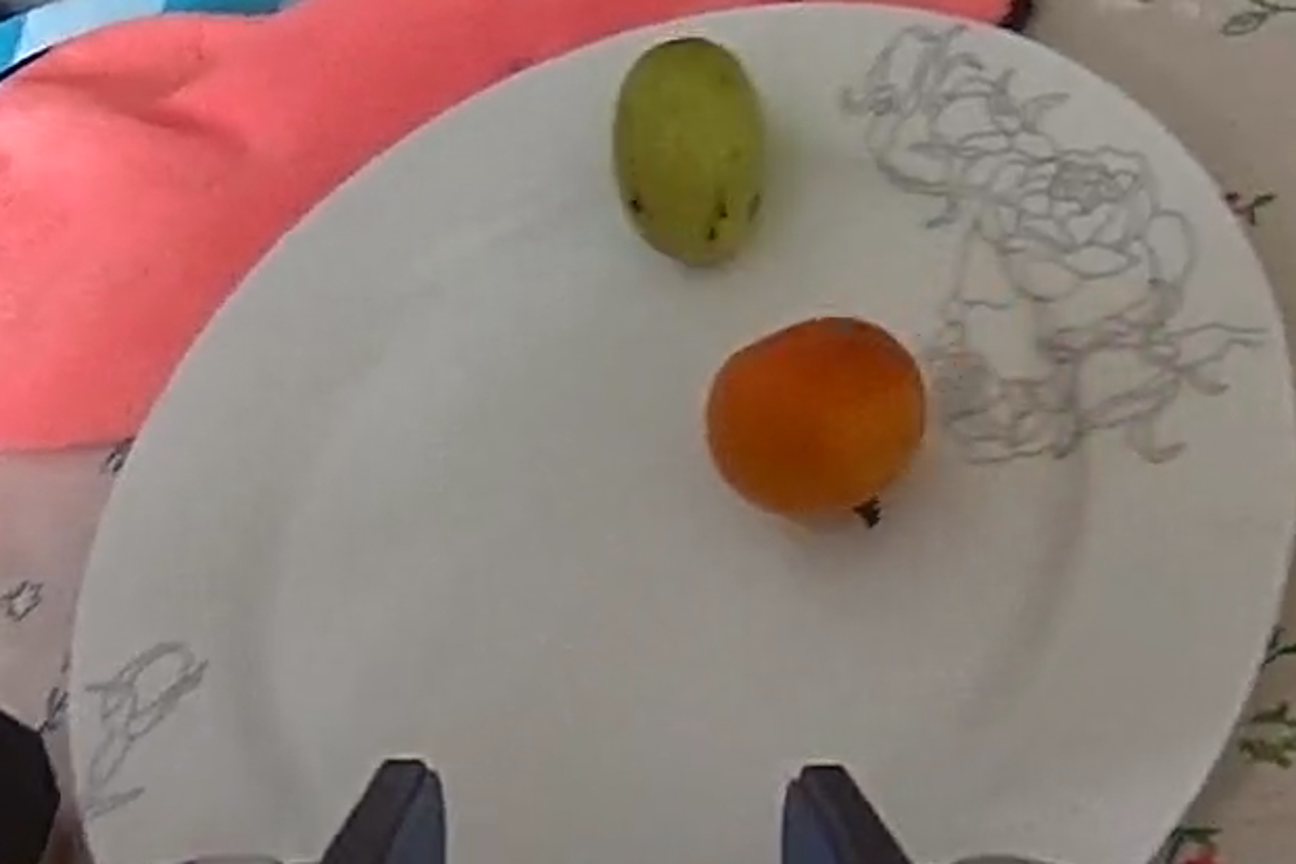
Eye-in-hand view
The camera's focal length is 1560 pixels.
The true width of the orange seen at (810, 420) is 0.03 m.
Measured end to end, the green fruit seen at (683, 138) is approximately 0.04 m.
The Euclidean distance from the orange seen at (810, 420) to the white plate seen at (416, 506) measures 0.08 m.
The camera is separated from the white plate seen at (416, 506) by 0.27 m.
